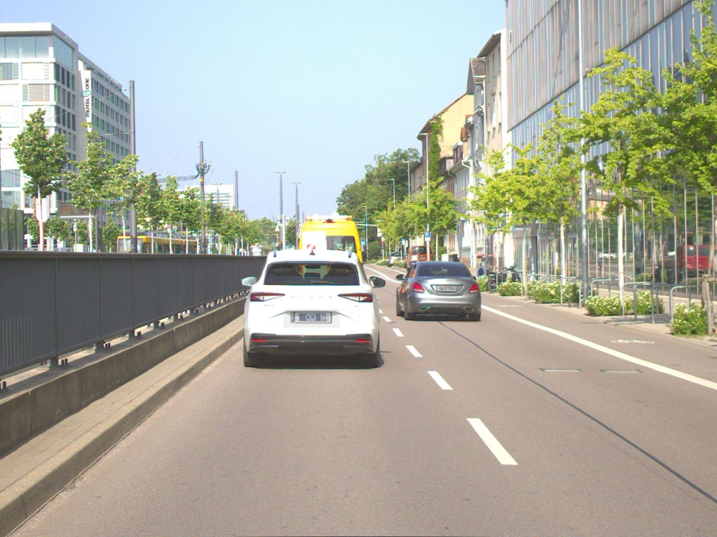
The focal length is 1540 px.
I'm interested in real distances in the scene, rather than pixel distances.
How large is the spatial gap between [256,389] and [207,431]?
409cm

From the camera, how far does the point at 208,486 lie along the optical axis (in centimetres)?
1015

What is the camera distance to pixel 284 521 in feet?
29.2

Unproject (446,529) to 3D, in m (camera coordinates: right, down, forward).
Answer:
(0.49, 1.45, 8.61)

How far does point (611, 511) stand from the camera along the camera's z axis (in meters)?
9.36

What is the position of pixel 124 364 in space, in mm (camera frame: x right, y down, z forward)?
(-2322, 954, 15251)

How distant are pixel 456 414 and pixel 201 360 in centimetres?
564

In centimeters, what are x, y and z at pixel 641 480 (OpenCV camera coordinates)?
(196, 146, 1066)

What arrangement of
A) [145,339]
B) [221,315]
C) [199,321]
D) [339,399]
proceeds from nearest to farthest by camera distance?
[339,399]
[145,339]
[199,321]
[221,315]

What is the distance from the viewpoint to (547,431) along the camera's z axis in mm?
13465

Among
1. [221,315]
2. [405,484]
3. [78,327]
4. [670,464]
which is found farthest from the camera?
[221,315]

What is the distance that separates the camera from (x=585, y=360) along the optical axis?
2290cm

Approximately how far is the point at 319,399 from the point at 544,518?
7280mm

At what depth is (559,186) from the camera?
49.1 meters

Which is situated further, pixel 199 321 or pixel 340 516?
pixel 199 321

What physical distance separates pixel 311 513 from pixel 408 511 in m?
0.64

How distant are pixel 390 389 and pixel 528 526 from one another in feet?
28.3

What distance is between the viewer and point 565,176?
49.1 meters

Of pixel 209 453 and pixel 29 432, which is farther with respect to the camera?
pixel 209 453

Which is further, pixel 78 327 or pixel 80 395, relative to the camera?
pixel 78 327

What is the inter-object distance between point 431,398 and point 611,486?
6156 millimetres

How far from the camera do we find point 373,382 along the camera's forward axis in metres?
19.0

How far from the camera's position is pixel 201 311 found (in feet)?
84.9
